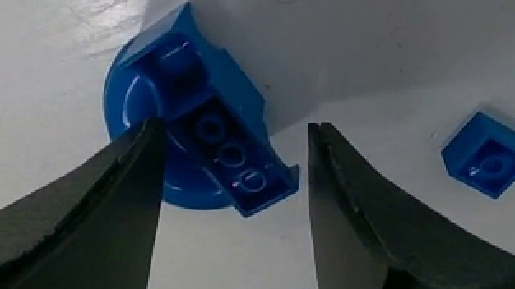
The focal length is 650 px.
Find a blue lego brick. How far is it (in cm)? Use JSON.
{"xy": [486, 156], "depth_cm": 16.0}
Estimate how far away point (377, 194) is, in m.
0.098
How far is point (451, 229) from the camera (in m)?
0.086
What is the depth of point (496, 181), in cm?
16.5
